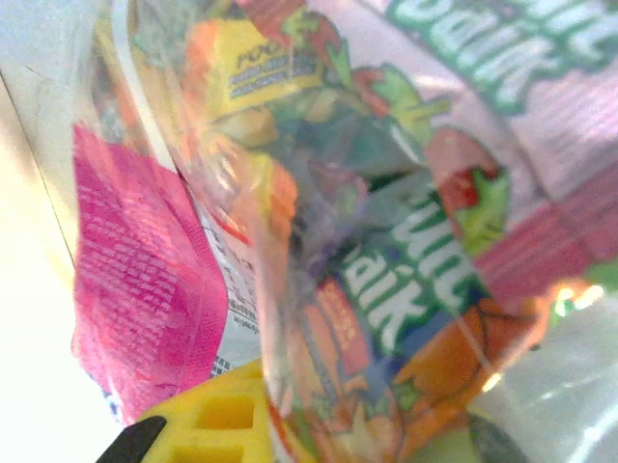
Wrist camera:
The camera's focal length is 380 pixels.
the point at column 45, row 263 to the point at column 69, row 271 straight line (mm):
17
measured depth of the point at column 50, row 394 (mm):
294
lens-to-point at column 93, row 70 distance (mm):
209
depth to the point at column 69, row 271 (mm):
295
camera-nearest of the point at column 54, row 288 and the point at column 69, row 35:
point at column 69, row 35
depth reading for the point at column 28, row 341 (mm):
288
